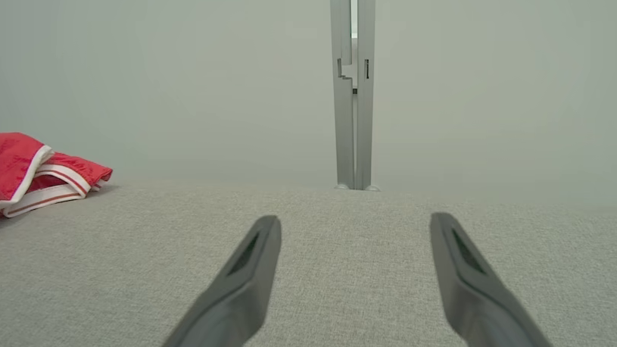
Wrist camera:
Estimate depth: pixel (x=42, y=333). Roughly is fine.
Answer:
Its depth is about 28 centimeters.
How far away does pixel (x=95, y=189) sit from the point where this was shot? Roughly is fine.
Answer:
Pixel (x=95, y=189) sits about 53 centimeters away.
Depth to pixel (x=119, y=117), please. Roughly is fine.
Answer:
I'd say 92 centimeters.
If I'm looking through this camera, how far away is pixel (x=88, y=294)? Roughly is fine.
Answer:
Around 32 centimeters.
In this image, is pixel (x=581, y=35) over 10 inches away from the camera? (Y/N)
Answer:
Y
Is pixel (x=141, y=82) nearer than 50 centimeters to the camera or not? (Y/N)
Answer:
N
